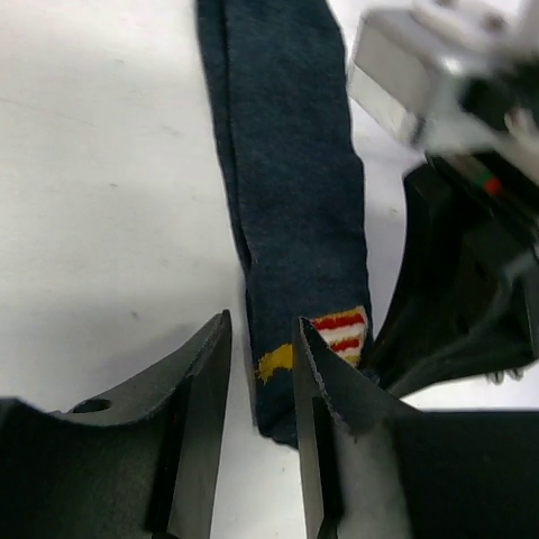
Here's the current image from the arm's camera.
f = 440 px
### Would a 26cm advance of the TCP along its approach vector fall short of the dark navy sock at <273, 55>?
No

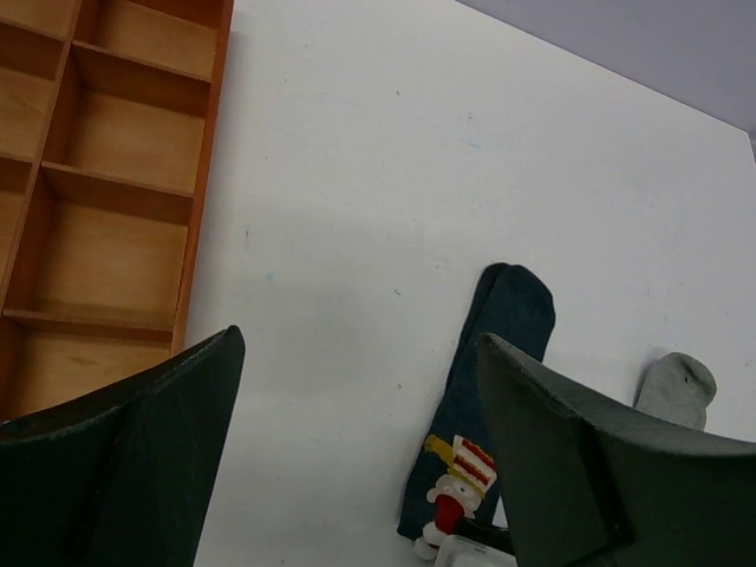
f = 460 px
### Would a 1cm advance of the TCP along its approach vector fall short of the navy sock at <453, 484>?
Yes

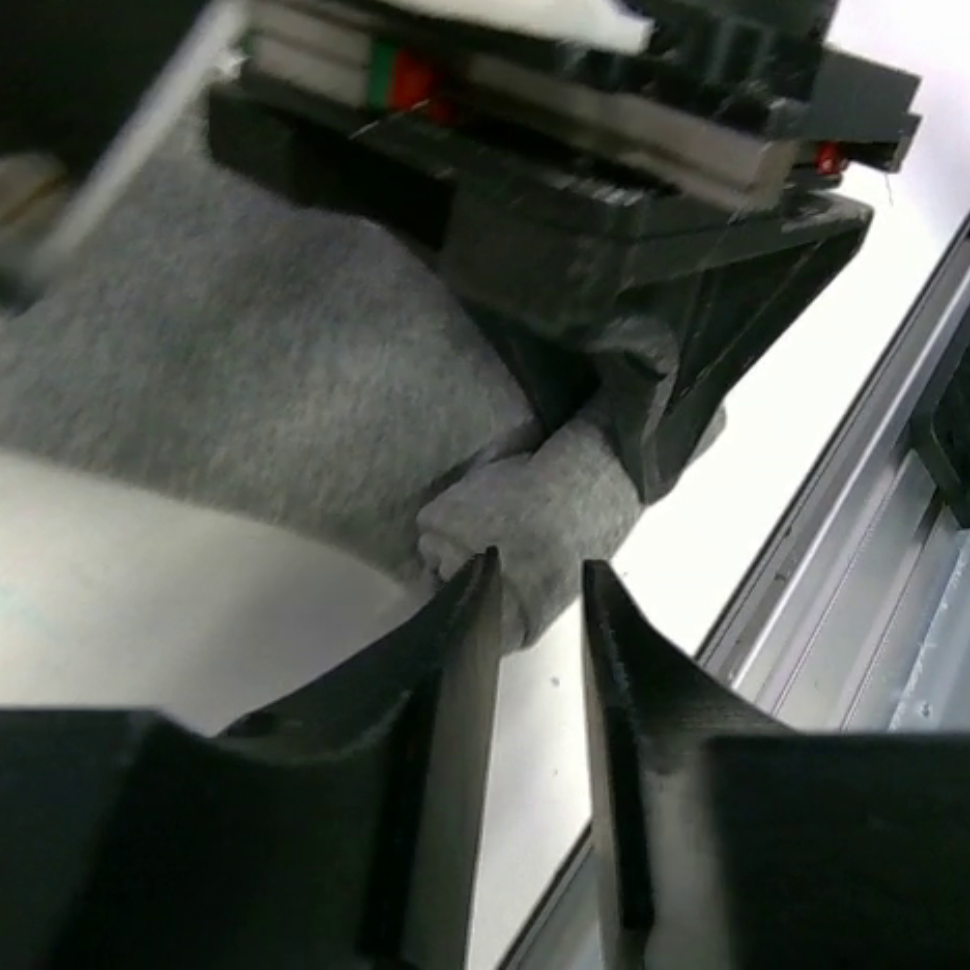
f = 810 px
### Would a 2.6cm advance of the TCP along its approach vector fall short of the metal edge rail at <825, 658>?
Yes

